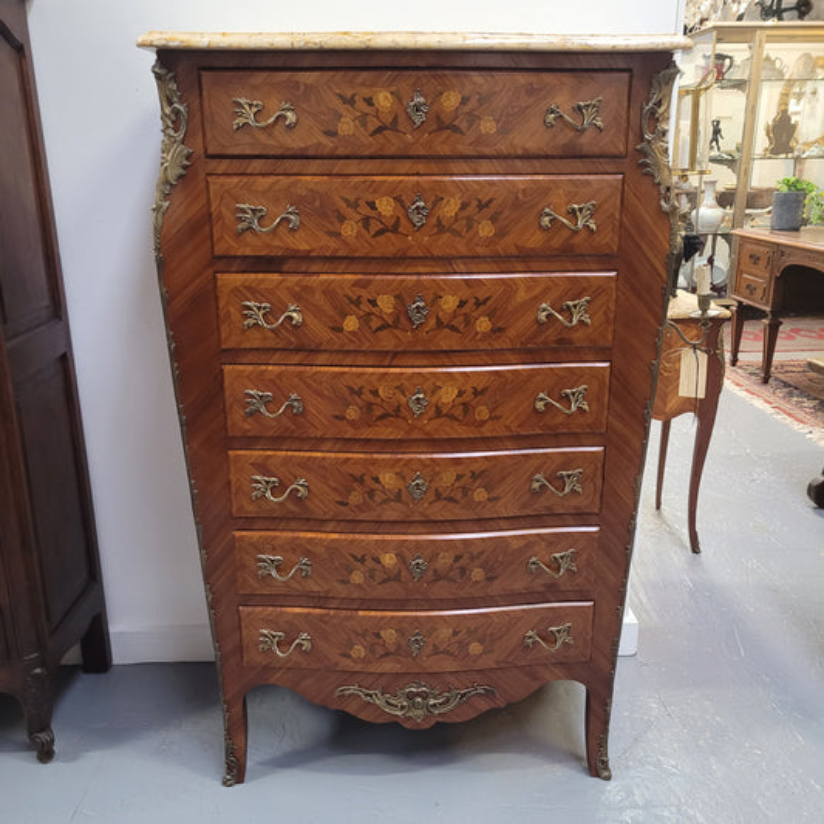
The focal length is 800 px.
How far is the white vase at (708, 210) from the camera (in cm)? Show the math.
Edge pixels: (716, 180), (697, 232)
Actual size ≈ 30.7 cm
Size in pixels = √((716 - 697)² + (232 - 180)²) = 55 px
Distance = focal length × actual size / size in pixels = 800 × 30.7 / 55 = 446.5 cm
